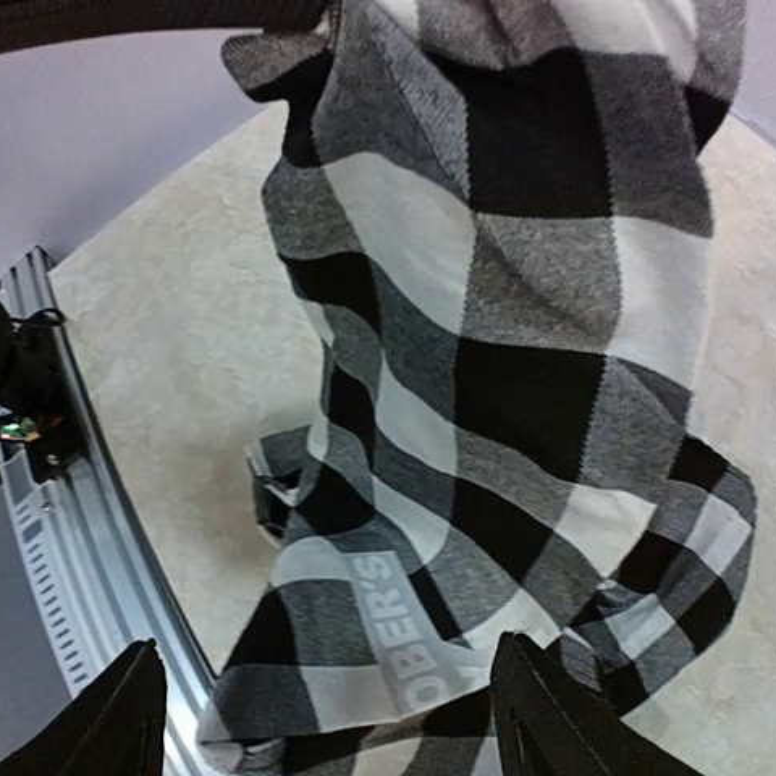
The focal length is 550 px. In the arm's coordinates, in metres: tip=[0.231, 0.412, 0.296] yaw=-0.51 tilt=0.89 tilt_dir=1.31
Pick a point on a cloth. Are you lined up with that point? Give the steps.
Cloth: pixel (487, 201)
Going straight down, the gripper lands at: (451, 625)
Error right in the image ≈ 0.039 m
Error up in the image ≈ 0.082 m
Image right, in the arm's axes = (cos(yaw), sin(yaw)) = (cos(-0.51), sin(-0.51)) = (0.873, -0.488)
Image up, in the arm's axes = (-sin(yaw), cos(yaw)) = (0.488, 0.873)
Move = error right · image right + error up · image up = 0.039 · (0.873, -0.488) + 0.082 · (0.488, 0.873) = (0.074, 0.053) m
New position = tip + move = (0.231, 0.412) + (0.074, 0.053) = (0.305, 0.465) m
Distance to move = √(0.074² + 0.053²) = 0.091 m
Lined up (within 0.02 m)? 0.091 ≥ 0.02, so no
